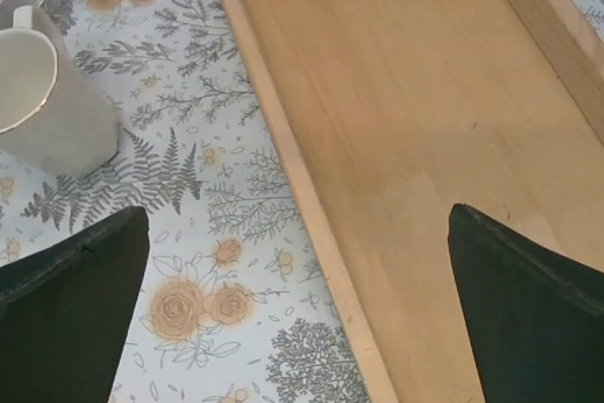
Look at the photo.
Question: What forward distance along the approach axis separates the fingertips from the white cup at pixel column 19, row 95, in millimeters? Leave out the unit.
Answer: 203

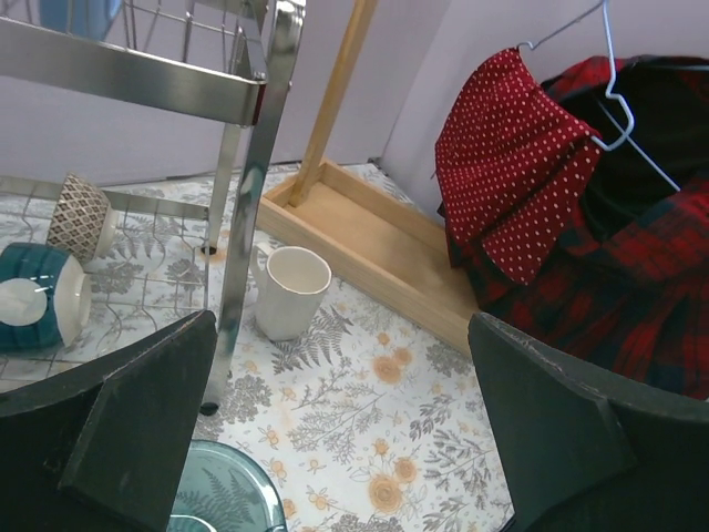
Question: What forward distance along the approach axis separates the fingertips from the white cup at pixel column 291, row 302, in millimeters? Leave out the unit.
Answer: 223

